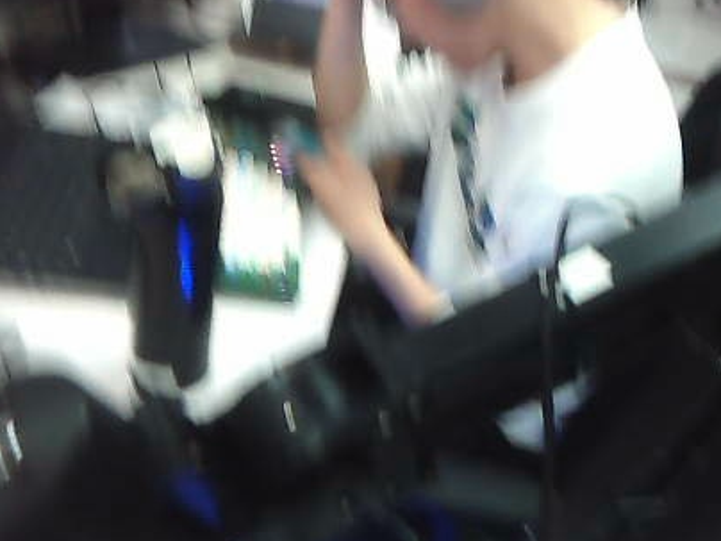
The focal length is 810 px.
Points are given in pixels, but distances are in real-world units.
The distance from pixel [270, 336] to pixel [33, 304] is 0.23 meters.
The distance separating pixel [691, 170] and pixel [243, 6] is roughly 0.95 meters.
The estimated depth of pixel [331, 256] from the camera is 1.01 meters.
